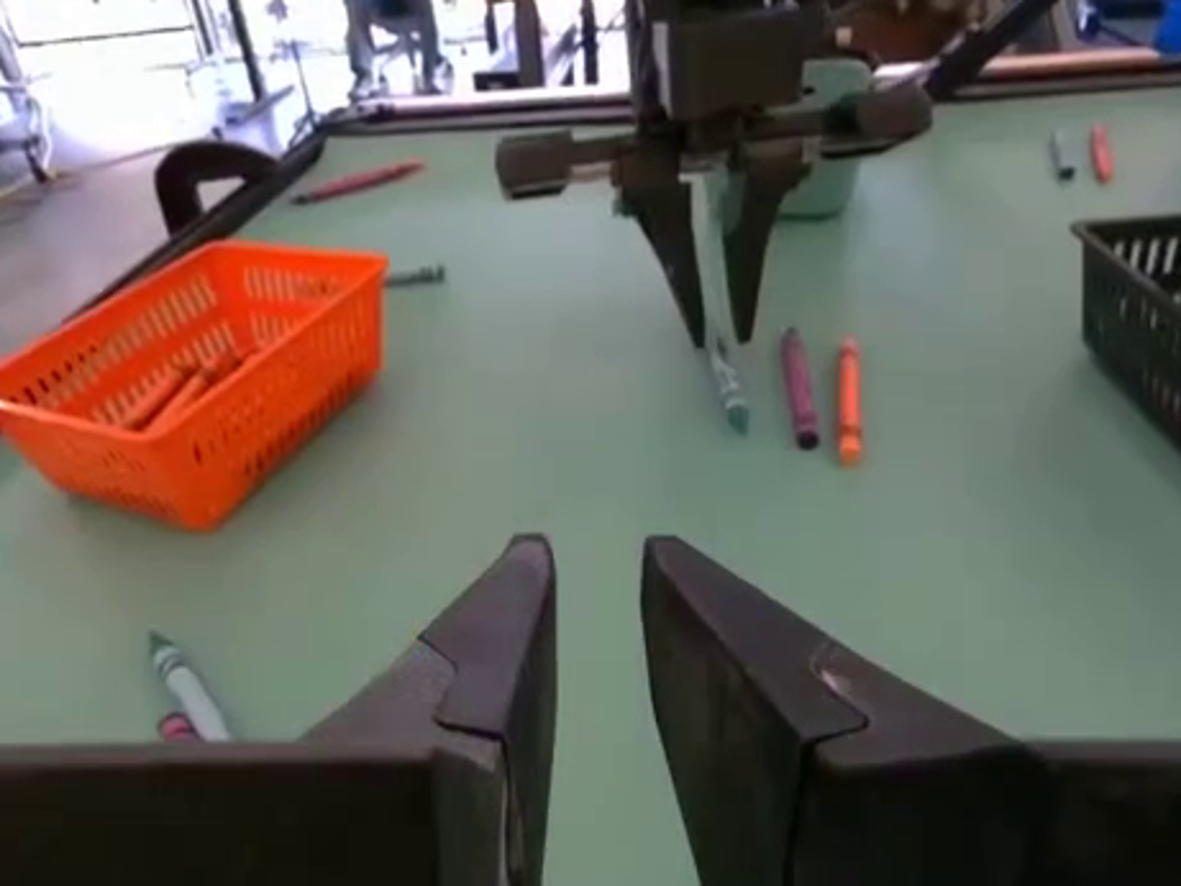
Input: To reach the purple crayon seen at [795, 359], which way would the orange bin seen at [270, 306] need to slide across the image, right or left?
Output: right
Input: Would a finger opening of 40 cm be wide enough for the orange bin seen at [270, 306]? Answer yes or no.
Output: yes
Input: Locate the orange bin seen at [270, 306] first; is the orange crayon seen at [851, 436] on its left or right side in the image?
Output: right
